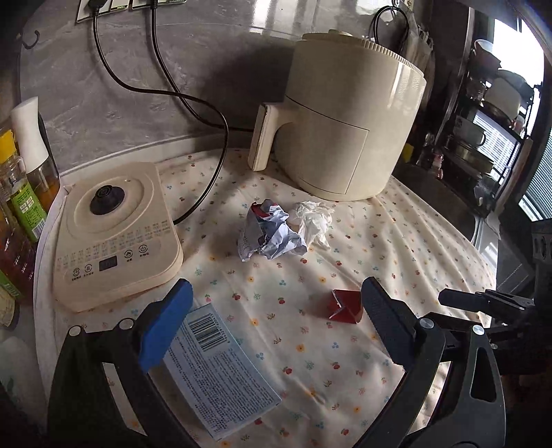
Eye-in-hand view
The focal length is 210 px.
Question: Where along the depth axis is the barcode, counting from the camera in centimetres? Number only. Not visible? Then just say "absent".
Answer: 14.7

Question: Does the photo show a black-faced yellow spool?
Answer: No.

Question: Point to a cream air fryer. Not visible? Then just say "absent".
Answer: (345, 117)

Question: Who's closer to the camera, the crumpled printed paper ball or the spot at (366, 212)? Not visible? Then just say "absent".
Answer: crumpled printed paper ball

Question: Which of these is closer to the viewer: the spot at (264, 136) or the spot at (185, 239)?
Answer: spot at (185, 239)

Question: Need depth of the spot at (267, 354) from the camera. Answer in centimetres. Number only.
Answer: 16.0

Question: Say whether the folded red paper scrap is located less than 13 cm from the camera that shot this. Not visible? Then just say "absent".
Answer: No.

